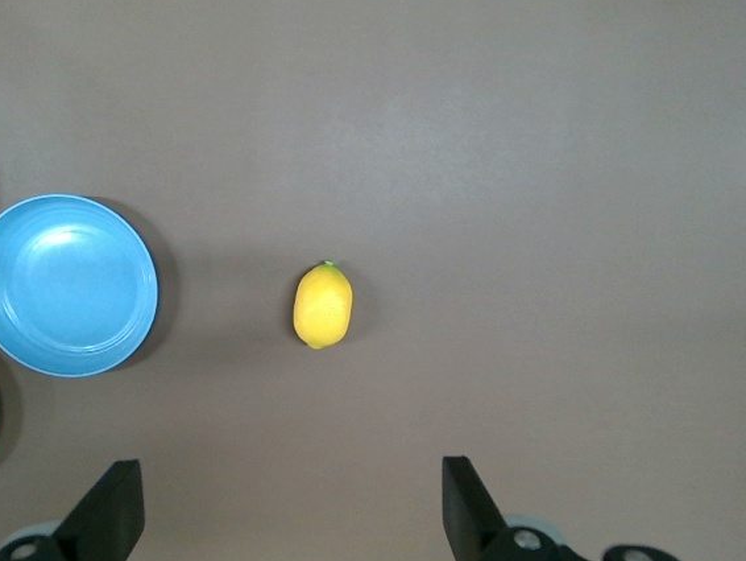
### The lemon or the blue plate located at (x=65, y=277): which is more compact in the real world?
the lemon

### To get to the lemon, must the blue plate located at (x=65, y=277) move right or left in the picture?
right

